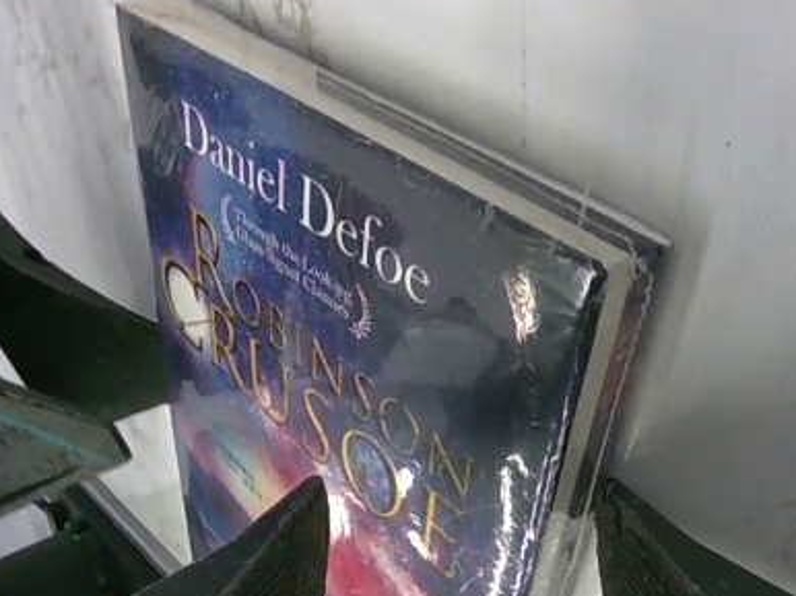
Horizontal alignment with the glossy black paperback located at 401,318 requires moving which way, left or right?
For the glossy black paperback located at 401,318, it's left.
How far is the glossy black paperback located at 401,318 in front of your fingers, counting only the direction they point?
About 2.3 centimeters, forward only.
